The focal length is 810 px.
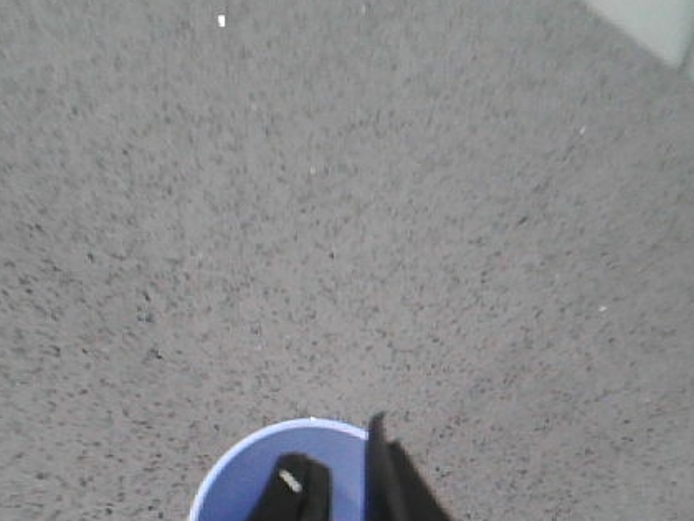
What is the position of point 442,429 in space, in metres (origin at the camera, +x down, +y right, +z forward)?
(0.082, 0.046, 0.392)

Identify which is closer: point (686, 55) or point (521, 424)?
point (521, 424)

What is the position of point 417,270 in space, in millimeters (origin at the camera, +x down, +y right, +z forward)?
(5, 38, 442)

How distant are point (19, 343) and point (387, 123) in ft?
0.809

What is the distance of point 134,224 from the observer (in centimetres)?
42.6

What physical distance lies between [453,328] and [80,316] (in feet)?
0.617

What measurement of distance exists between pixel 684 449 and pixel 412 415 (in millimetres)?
139

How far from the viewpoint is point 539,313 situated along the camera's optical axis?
0.440m

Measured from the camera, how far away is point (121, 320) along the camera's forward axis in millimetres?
395

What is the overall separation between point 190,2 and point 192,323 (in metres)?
0.234

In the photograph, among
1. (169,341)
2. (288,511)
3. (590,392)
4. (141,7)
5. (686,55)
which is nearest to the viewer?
(288,511)

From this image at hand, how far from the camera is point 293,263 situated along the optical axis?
1.410ft

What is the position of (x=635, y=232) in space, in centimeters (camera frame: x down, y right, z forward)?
(-1.6, 16.9, 48.3)

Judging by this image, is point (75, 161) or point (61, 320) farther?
point (75, 161)

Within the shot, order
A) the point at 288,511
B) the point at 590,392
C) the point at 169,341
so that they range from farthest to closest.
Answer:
the point at 590,392 → the point at 169,341 → the point at 288,511

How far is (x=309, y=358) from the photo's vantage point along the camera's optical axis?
15.78 inches

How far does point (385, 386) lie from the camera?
40.0 cm

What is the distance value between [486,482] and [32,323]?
0.749 ft

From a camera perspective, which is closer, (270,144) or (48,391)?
(48,391)

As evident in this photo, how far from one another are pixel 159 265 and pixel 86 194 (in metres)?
0.058

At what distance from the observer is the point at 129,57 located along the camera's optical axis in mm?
491

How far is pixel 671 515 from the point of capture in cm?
38.8

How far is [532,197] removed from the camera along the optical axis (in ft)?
1.590
